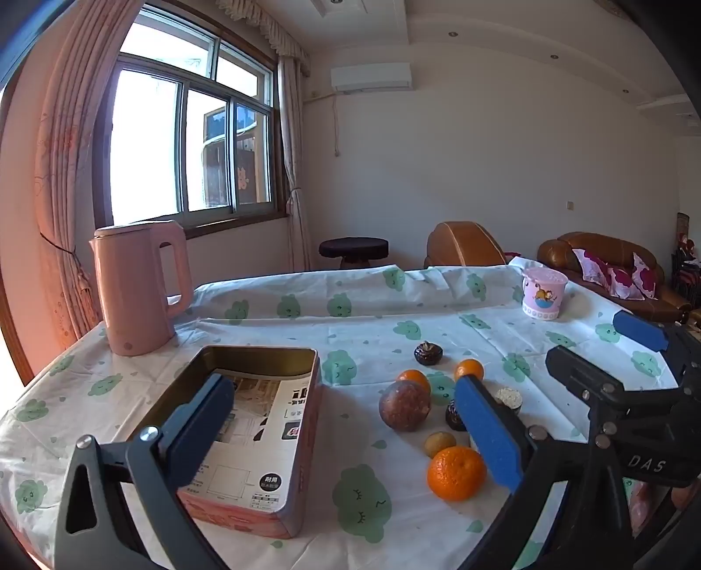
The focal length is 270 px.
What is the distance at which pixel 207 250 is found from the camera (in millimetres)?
1441

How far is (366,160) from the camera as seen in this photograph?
92.47 inches

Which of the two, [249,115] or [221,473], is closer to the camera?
[221,473]

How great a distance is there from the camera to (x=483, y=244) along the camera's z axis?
1.317 metres

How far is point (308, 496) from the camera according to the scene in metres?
0.166

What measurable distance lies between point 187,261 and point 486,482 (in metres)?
0.504

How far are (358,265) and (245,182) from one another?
1.174 meters

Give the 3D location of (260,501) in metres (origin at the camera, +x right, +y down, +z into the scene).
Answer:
(-0.064, 0.156, 0.158)

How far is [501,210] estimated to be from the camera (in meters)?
2.193

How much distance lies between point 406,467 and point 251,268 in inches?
75.76

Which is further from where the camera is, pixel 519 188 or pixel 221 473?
pixel 519 188

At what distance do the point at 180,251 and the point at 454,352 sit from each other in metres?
0.459

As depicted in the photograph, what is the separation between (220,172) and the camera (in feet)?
5.292

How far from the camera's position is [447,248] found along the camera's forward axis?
1.540 m

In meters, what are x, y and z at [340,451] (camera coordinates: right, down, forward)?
(-0.002, 0.135, 0.211)

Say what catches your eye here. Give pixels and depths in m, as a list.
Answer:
- pink kettle (136, 285): 0.339 m
- open pink tin box (263, 443): 0.217 m

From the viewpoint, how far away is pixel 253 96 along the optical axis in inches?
73.14

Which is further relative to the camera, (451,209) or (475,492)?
(451,209)
